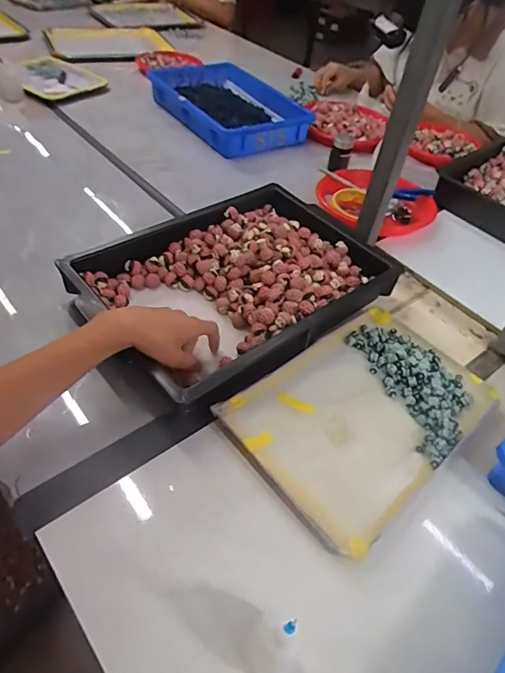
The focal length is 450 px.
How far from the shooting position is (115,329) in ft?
1.457

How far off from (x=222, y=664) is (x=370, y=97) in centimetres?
133.0

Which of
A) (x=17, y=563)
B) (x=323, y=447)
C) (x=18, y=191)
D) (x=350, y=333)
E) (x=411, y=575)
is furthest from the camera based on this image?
(x=17, y=563)

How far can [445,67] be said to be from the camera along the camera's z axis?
120.9cm

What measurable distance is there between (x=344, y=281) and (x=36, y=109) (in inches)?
33.85

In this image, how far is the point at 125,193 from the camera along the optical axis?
0.875m

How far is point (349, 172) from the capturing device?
0.937 m

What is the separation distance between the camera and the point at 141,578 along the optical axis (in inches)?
15.21

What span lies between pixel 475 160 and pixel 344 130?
29.7cm

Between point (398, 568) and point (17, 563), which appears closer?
point (398, 568)

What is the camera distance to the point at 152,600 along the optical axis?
0.378 metres

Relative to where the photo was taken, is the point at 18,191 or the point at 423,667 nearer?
the point at 423,667

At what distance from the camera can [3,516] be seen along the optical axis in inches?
43.76

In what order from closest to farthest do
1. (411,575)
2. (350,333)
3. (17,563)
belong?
(411,575) < (350,333) < (17,563)

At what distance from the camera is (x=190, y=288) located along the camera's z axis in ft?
2.116

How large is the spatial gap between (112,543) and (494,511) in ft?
1.254

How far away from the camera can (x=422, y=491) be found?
47.1 centimetres

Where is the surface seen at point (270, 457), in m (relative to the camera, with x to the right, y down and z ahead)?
(0.018, 0.123, 0.461)

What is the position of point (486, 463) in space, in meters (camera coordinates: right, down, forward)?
(0.264, 0.144, 0.512)

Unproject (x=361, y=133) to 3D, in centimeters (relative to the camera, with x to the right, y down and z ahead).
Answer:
(25.7, -47.8, 106.9)

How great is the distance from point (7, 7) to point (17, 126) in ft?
3.084

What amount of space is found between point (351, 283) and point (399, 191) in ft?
0.997
